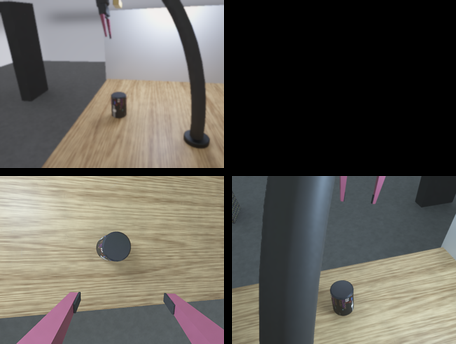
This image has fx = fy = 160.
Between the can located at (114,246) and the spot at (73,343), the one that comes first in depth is the can located at (114,246).
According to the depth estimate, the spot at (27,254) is 45 centimetres from the camera.
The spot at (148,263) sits 53 centimetres from the camera.
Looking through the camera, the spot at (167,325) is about 155 centimetres away.
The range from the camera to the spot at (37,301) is 46 centimetres.
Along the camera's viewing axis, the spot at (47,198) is 45 centimetres out.
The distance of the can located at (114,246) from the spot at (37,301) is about 27 centimetres.
